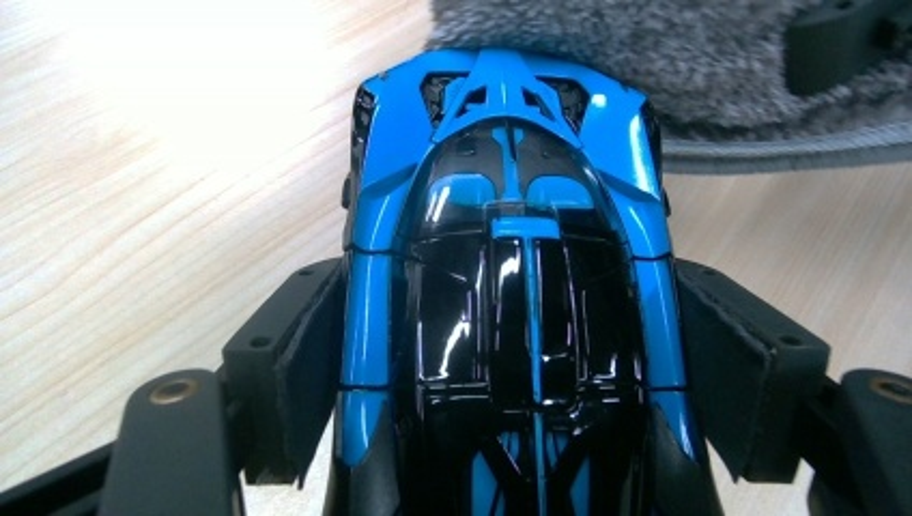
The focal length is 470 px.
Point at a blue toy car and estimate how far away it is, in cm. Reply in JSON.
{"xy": [515, 413], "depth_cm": 7.1}
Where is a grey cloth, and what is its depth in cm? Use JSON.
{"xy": [691, 50], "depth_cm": 11.5}
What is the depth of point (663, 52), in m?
0.116
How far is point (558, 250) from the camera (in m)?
0.076
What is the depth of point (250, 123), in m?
0.220
